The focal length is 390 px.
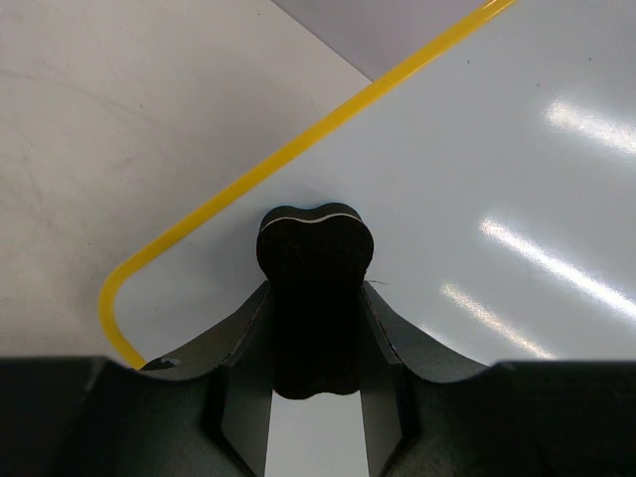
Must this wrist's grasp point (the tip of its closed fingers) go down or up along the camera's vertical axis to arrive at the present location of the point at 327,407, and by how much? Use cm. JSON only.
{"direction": "down", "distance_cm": 5.5}

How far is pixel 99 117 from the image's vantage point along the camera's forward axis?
0.207 meters

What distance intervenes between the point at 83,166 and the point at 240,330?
15.2cm

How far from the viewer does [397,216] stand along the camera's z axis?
15.7cm

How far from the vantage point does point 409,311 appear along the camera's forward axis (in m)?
0.164

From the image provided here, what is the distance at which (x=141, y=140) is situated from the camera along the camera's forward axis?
0.220 metres

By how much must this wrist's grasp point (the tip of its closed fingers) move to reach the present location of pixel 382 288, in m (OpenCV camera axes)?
(0.027, 0.001, 0.013)

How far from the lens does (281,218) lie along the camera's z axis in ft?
0.431

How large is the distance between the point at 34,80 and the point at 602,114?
25.6 centimetres

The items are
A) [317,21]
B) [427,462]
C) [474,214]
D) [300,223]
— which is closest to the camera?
[427,462]

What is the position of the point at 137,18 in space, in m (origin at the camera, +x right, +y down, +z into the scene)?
(-0.115, -0.143, 0.243)

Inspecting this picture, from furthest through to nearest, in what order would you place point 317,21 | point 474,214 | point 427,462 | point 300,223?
1. point 317,21
2. point 474,214
3. point 300,223
4. point 427,462

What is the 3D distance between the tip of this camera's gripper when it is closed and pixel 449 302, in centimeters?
5.8

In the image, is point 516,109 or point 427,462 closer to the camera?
point 427,462

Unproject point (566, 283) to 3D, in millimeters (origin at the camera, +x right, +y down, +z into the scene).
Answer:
(102, 16, 159)

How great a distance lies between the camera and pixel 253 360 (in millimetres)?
95

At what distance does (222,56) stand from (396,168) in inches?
7.85

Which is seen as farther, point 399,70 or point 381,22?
point 381,22

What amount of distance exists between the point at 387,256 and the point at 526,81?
0.280 feet

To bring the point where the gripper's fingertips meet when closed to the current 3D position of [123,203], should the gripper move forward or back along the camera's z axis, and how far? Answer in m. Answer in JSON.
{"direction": "forward", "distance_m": 0.053}

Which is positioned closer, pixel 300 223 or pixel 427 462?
pixel 427 462

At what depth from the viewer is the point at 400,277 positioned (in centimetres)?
16.2

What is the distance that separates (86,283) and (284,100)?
211 millimetres

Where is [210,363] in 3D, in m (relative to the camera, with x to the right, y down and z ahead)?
(-0.021, 0.023, 0.074)

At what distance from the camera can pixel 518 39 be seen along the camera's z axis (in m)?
0.144

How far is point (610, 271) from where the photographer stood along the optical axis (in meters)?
0.164

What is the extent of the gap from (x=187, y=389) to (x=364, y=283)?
96mm
